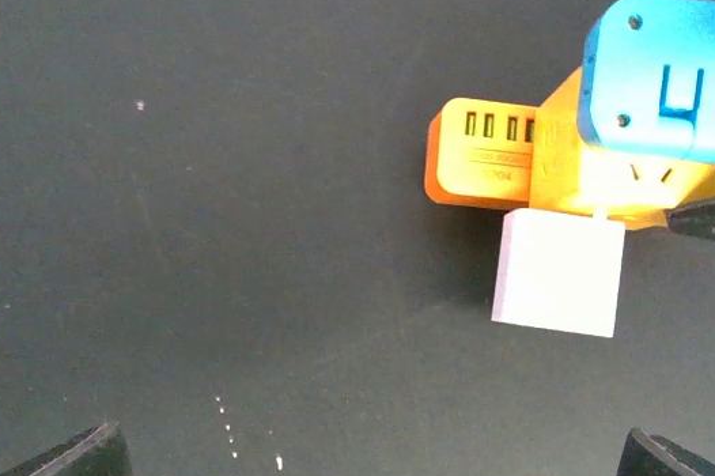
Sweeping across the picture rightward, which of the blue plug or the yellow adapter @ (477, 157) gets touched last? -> the blue plug
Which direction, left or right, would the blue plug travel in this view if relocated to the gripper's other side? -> left
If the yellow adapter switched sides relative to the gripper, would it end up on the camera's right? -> no
